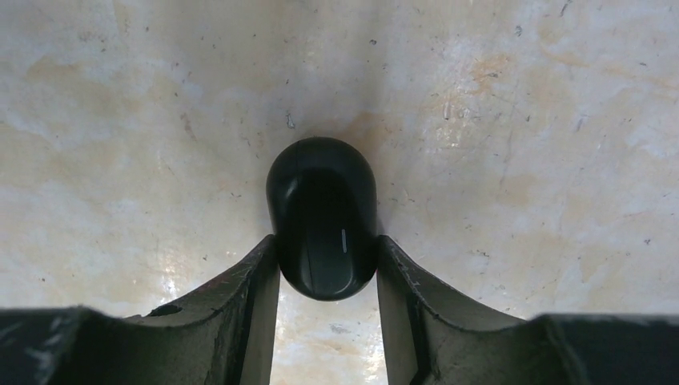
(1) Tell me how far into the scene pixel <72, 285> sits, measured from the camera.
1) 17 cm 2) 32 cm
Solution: 1
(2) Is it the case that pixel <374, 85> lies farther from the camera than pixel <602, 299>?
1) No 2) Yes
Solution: 1
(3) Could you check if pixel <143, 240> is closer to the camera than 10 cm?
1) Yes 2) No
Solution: 2
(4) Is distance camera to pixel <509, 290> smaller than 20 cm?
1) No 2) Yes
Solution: 2
